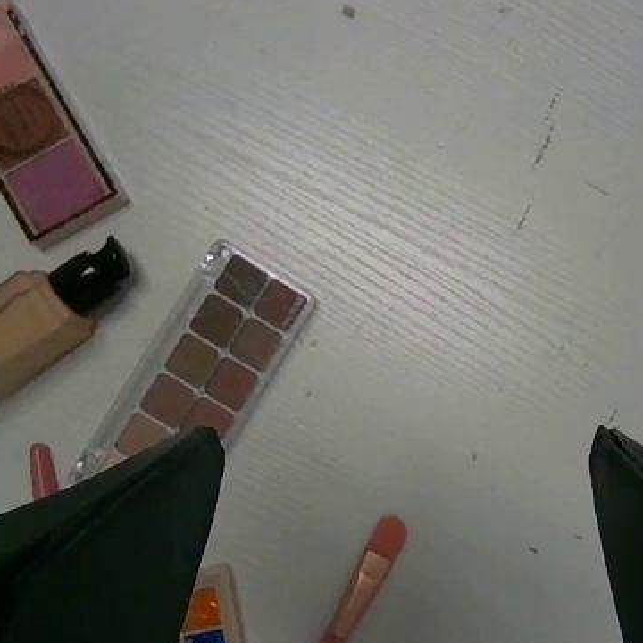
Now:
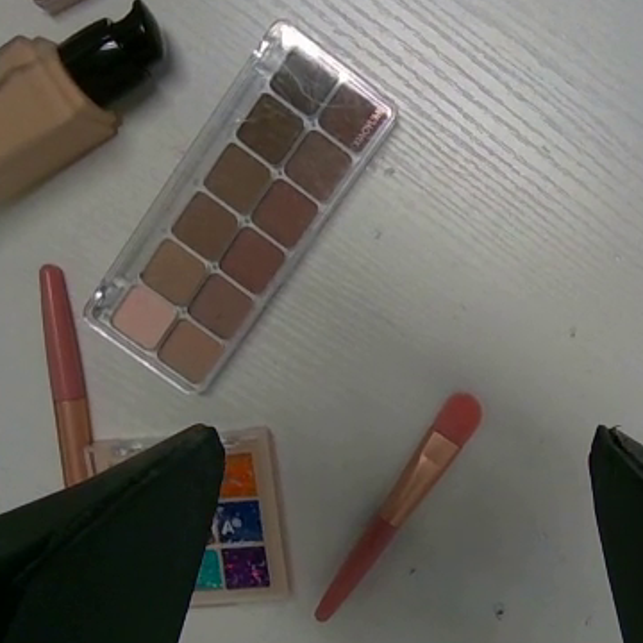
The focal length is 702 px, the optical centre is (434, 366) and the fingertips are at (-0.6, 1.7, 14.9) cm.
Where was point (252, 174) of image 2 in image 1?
[204, 355]
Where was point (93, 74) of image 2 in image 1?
[76, 292]
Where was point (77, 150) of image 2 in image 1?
[62, 350]
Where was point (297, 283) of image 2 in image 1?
[245, 438]
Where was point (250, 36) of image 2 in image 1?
[198, 253]
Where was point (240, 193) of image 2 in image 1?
[195, 371]
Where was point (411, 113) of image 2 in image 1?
[326, 297]
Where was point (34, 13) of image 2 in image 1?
[29, 251]
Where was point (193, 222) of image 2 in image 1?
[158, 398]
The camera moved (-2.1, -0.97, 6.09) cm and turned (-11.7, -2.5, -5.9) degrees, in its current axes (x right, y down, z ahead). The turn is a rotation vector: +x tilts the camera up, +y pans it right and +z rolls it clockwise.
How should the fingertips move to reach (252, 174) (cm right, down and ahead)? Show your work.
Same point in image 1: (204, 355)
Lens distortion: small, but the point shifts too little to triangulate reliably
Depth: about 25.4 cm
Right of the camera = (x - centre x) * depth / focal length = (252 - 434) * 25.4 / 702 = -6.6 cm
Down from the camera = (y - centre y) * depth / focal length = (174 - 366) * 25.4 / 702 = -6.9 cm
Offset = (right, down, depth) - fingertips = (-6.6, -6.9, 25.4) - (-0.6, 1.7, 14.9) = (-6.0, -8.6, 10.5) cm
Is that point where the fingertips would close? no
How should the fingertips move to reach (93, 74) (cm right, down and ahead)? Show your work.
Same point in image 1: (76, 292)
Lens distortion: small, but the point shifts too little to triangulate reliably
Depth: about 22.6 cm
Right of the camera: about -11.1 cm
Down from the camera: about -9.5 cm
Offset = (right, down, depth) - fingertips = (-11.1, -9.5, 22.6) - (-0.6, 1.7, 14.9) = (-10.5, -11.2, 7.7) cm
Is that point where the fingertips would close? no
